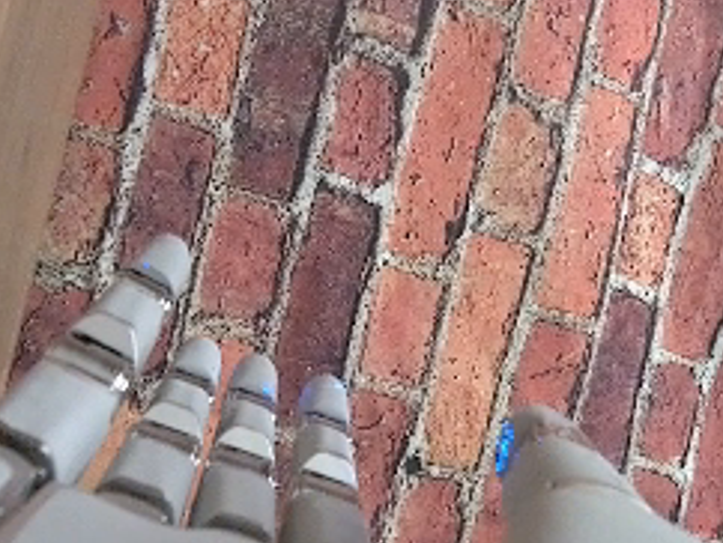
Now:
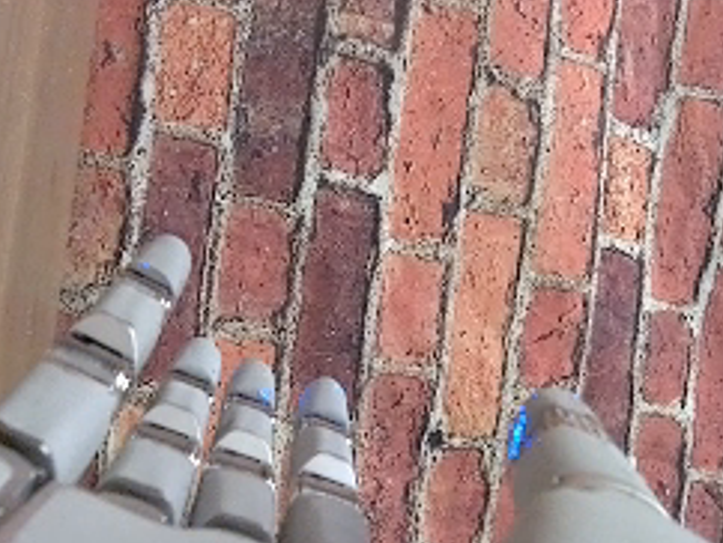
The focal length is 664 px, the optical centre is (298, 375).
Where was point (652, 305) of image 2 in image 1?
[661, 356]
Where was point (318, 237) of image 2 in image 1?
[311, 241]
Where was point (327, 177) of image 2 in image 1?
[327, 180]
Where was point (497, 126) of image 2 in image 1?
[514, 148]
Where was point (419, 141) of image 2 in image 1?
[429, 154]
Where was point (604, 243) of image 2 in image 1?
[617, 283]
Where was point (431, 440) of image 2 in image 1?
[408, 465]
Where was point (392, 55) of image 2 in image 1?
[411, 60]
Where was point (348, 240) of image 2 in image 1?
[342, 247]
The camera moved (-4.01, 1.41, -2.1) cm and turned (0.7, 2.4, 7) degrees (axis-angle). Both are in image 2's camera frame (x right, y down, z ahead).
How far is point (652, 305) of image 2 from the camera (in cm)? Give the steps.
Same point in image 1: (661, 356)
Lens distortion: small
With the camera's turn undone = (661, 356) rotated by (-0.7, -2.4, -7) degrees = (621, 323)
Shift in x = 621 − 652 = -31 px
Pixels from centre = 621 − 298 = 323 px
Depth = (focal length × move right − pixels from centre × move ahead) / shift = (664 × (-4.01) − 323 × (-2.1)) / (-31) = (-2662.64 − (-678.3)) / (-31) = -1984.34 / (-31) = 64.0 cm
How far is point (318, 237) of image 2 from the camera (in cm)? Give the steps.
Same point in image 1: (311, 241)
Lens distortion: small, but non-square pixels can throw off triangulation
Estimated depth ≈ 55.1 cm
